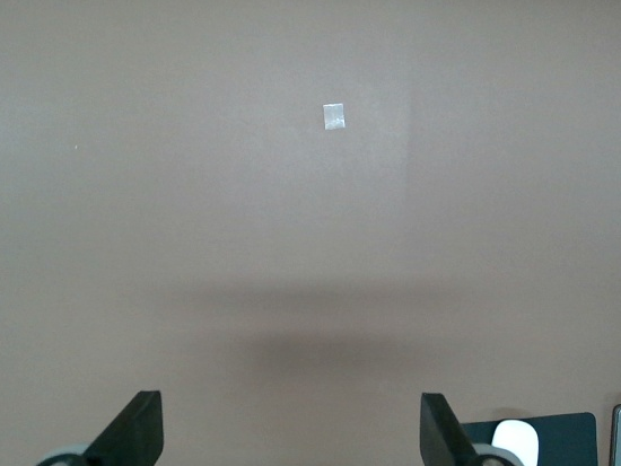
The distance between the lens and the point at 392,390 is 56.1 cm.
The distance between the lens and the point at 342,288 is 55.3 cm.
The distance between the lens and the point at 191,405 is 57.6 cm.
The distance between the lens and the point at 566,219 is 53.1 cm.
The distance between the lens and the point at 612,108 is 51.6 cm.
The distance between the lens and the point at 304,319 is 55.9 cm.
